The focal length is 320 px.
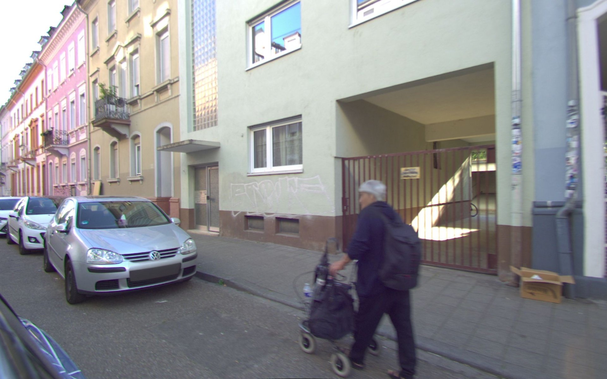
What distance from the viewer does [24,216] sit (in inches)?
321

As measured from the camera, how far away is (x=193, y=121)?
10528mm

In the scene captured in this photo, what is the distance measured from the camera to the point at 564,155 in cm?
411

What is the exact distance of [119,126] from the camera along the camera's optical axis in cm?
1349

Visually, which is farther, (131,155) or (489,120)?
(131,155)

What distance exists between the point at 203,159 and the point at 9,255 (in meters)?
5.38

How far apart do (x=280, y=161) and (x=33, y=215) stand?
6540 mm

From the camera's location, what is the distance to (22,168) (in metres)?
32.8

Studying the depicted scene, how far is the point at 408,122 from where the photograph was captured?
924cm

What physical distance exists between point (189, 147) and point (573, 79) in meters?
8.39

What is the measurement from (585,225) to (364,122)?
4.41m

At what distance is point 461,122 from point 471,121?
0.89 ft

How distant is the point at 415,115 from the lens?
9.13m

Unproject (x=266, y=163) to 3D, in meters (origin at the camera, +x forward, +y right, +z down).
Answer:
(8.44, -0.85, -0.64)

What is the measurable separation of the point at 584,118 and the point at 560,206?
1105 millimetres

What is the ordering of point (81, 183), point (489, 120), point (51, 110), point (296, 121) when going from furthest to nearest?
point (51, 110)
point (81, 183)
point (489, 120)
point (296, 121)

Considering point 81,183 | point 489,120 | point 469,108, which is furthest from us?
point 81,183

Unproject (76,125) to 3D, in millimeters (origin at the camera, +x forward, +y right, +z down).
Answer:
(19442, -13712, -3794)

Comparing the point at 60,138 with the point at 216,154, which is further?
the point at 60,138

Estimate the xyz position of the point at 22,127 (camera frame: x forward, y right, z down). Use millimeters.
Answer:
(32820, -28754, -6178)

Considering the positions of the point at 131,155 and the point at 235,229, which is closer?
the point at 235,229

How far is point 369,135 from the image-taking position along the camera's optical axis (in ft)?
24.6

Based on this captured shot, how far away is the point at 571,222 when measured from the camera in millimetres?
3925
